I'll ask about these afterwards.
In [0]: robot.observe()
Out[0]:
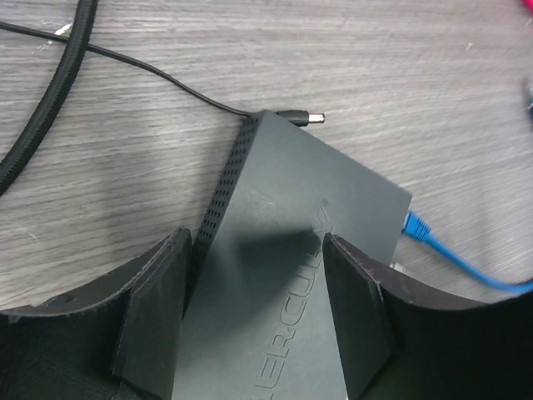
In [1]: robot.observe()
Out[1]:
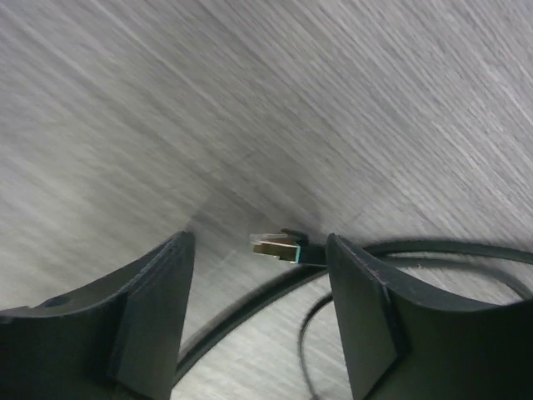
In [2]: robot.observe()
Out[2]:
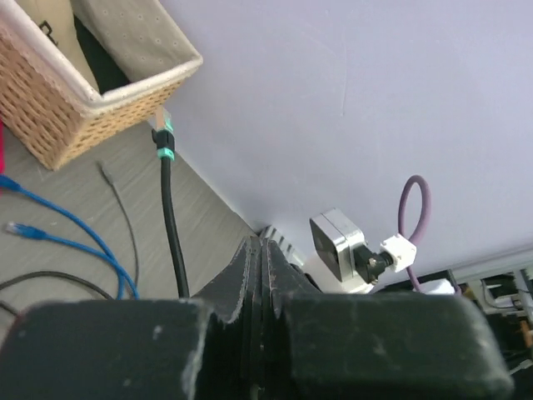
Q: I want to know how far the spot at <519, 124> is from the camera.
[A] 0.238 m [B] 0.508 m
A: B
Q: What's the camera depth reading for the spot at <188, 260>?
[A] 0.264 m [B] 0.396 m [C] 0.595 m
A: C
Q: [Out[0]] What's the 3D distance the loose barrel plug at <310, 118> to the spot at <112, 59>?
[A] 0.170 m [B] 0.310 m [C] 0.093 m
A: C
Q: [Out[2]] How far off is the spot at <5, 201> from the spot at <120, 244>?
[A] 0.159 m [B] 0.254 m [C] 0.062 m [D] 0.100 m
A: A
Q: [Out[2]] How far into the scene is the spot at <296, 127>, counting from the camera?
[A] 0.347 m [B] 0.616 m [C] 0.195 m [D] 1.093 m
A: B
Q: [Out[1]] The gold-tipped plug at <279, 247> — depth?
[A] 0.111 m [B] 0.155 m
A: B
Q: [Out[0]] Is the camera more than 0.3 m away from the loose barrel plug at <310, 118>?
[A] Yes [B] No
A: B
